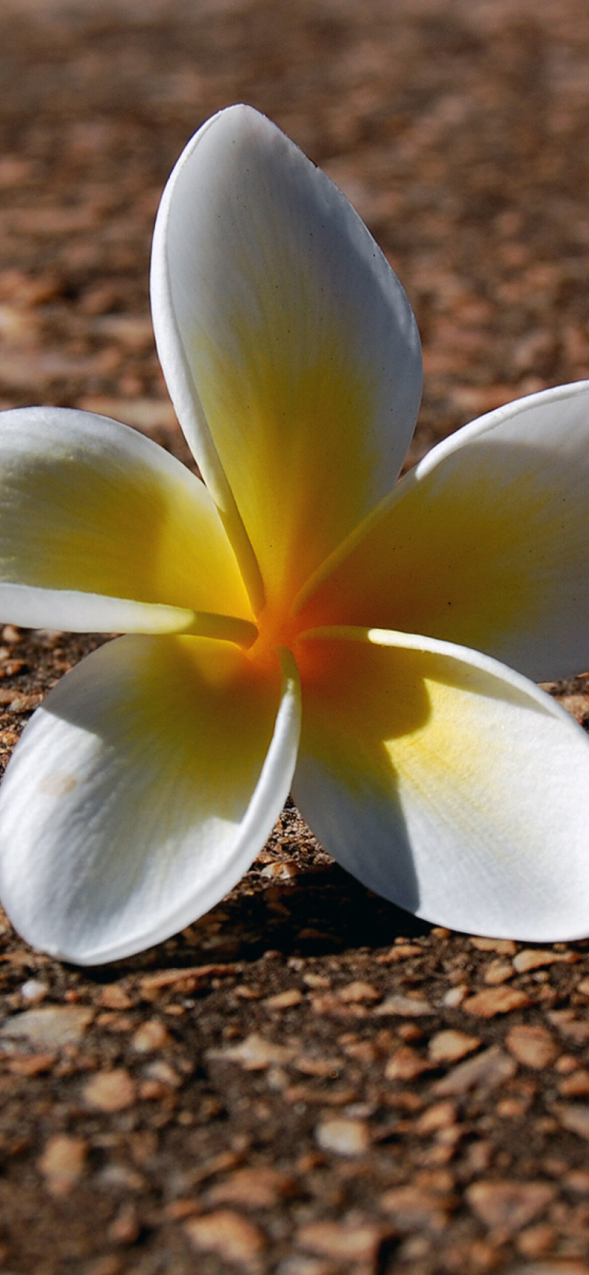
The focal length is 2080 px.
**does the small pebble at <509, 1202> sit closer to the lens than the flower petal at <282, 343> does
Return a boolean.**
True

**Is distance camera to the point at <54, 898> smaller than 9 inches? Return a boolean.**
True

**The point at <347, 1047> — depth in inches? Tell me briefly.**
Its depth is about 5.8 inches.

